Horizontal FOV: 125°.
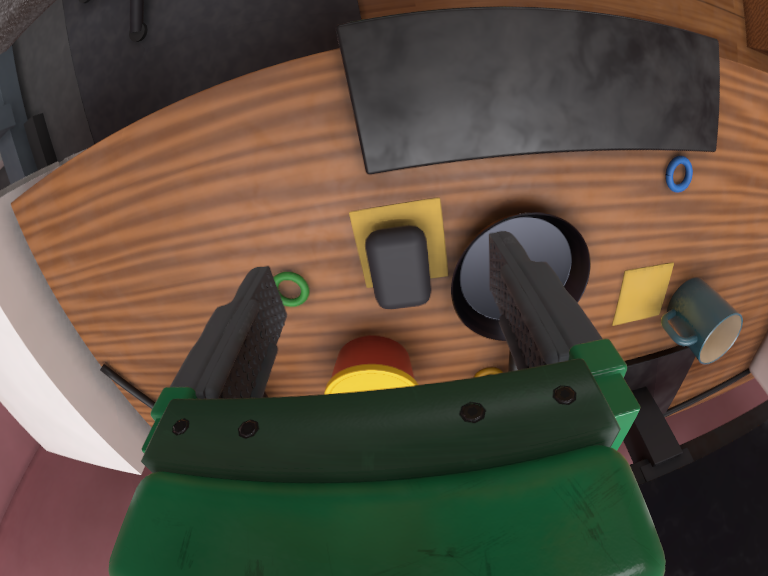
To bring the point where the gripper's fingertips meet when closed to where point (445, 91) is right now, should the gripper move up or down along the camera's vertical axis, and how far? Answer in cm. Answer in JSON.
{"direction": "up", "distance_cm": 16.1}

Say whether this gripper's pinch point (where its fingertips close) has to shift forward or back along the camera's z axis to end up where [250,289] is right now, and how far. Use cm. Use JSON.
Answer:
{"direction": "back", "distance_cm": 2.0}

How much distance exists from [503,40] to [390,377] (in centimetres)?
34.7

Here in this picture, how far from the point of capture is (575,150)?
0.286 meters

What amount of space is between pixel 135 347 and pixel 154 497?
1.747 ft

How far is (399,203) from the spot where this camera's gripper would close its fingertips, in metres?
0.196

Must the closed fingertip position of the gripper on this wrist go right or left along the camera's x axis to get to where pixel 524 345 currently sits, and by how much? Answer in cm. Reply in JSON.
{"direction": "right", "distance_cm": 4.7}

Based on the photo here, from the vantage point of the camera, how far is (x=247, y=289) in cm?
13.3

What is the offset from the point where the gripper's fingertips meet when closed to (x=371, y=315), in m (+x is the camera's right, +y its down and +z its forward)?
(-0.013, 0.037, 0.256)

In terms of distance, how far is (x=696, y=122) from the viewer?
0.822 feet

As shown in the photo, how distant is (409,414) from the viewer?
61mm

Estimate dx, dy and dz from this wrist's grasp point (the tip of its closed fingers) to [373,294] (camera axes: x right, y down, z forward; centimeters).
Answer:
(-1.0, 1.2, 24.0)

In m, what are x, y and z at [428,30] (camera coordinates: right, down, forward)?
(0.036, -0.210, 0.234)

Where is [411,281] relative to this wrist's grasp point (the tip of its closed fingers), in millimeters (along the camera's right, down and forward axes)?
(28, -1, 191)

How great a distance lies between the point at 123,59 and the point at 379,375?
4.295ft

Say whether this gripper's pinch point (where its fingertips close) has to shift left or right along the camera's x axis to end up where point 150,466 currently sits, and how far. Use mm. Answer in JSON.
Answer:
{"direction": "left", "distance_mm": 48}

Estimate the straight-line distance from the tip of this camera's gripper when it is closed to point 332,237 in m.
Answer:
0.213

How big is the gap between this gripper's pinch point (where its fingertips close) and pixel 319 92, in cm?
21.5

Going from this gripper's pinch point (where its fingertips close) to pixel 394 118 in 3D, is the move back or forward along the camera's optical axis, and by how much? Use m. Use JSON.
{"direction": "forward", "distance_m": 0.124}

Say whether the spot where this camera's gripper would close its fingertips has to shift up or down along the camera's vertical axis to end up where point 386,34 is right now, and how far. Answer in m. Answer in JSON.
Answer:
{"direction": "up", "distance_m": 0.201}
